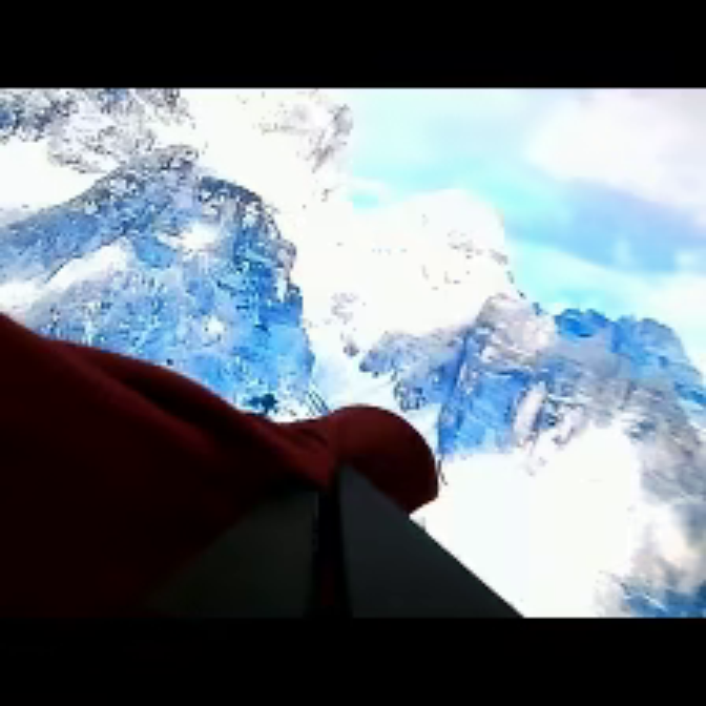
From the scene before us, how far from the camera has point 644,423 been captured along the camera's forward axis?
461mm

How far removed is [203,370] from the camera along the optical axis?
1.458ft

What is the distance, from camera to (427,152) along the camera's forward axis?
0.47 metres

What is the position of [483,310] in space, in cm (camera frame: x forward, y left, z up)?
(46.7, -11.5, 5.3)

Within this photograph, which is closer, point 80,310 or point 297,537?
point 297,537

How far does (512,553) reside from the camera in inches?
17.36

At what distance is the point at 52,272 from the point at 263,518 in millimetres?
359

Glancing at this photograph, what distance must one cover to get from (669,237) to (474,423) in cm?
18.2

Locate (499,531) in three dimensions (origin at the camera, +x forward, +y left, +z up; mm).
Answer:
(443, -118, -86)

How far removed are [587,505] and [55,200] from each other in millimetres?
381

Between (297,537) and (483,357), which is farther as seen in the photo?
(483,357)

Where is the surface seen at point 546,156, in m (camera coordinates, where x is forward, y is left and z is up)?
(0.477, -0.158, 0.155)

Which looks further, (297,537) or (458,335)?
(458,335)

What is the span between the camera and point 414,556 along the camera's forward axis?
116 mm

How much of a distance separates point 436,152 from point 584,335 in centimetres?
15.3

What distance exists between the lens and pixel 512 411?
0.46 metres

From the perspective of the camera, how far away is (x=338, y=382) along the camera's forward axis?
1.473 feet

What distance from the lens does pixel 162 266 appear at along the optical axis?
17.66 inches

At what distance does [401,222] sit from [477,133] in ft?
0.26

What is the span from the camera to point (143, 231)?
1.476 ft

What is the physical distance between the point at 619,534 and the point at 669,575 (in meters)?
0.04
